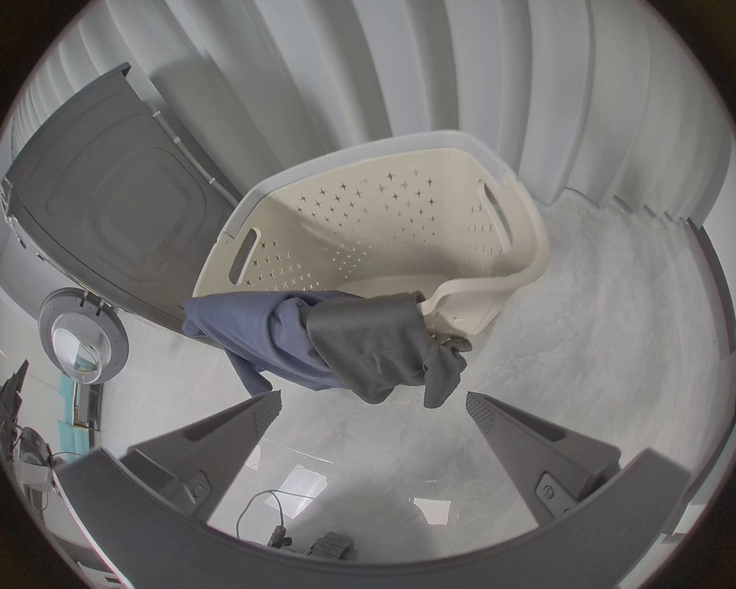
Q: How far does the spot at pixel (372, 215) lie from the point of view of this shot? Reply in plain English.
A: Somewhere near 36.0 centimetres.
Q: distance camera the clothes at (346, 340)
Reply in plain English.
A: Looks like 16.8 centimetres.
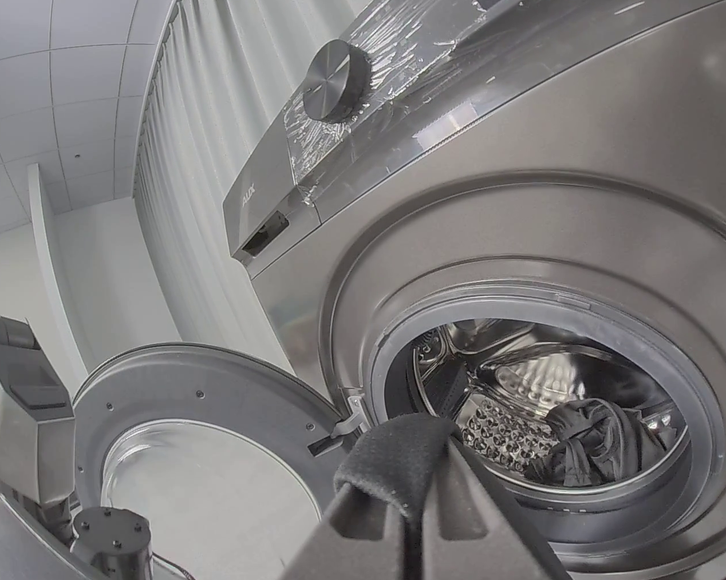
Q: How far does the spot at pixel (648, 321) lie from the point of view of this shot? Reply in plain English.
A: Somewhere near 11.7 centimetres.
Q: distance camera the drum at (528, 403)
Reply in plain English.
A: Looks like 48.6 centimetres.
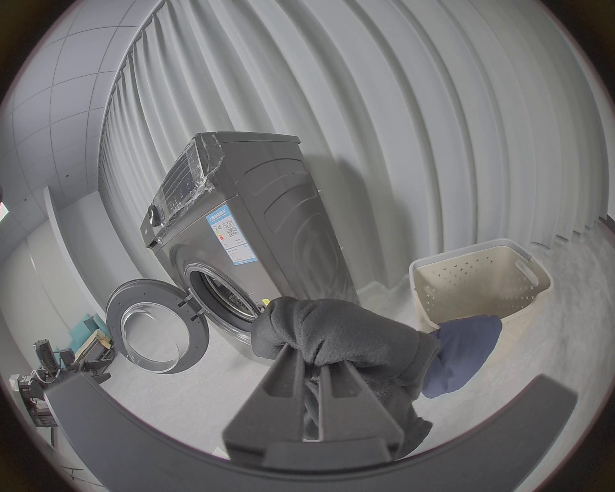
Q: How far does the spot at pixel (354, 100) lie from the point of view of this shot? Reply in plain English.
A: Somewhere near 50.8 centimetres.
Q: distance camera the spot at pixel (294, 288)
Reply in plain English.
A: Looks like 34.8 centimetres.
